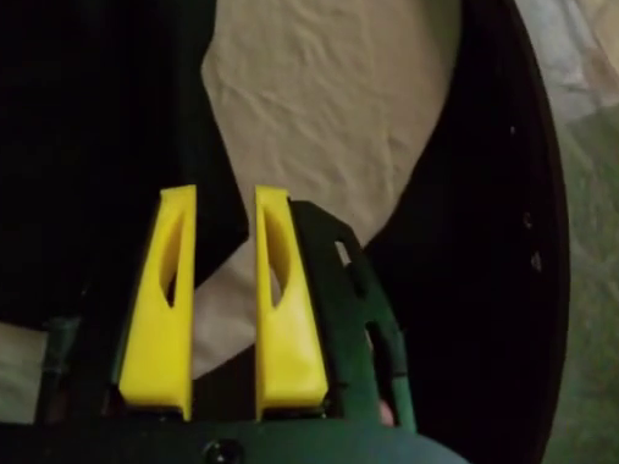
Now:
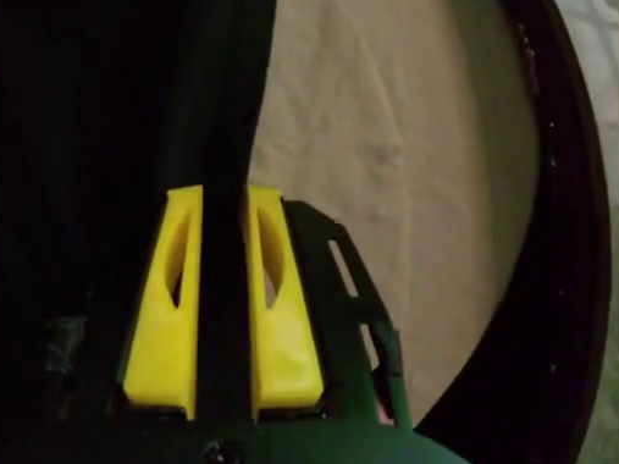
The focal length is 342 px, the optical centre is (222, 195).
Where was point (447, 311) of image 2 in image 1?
[408, 78]
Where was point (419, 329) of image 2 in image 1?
[389, 89]
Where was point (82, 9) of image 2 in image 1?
out of view
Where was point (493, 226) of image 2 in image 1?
[431, 25]
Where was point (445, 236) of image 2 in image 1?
[394, 27]
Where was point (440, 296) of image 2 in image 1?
[400, 66]
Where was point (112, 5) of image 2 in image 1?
out of view
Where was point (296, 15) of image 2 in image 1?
out of view
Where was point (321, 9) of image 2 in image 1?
out of view
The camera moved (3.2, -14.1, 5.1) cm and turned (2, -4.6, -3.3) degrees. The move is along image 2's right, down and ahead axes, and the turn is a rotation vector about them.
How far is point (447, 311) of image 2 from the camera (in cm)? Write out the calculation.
In image 1: (408, 78)
Lens distortion: too large to triangulate
Estimated depth ≈ 17.0 cm
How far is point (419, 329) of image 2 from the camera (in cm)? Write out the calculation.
In image 1: (389, 89)
Lens distortion: too large to triangulate
Estimated depth ≈ 17.2 cm
